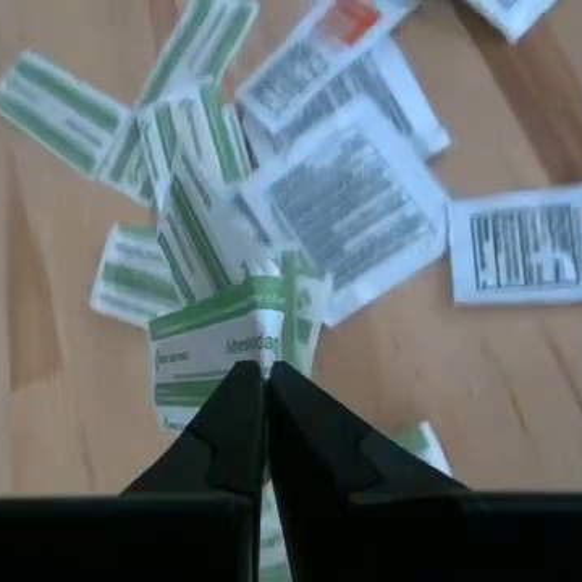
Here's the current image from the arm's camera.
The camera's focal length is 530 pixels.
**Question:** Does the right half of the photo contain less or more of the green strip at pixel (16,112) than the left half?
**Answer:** less

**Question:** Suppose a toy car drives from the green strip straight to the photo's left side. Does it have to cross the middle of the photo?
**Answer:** no

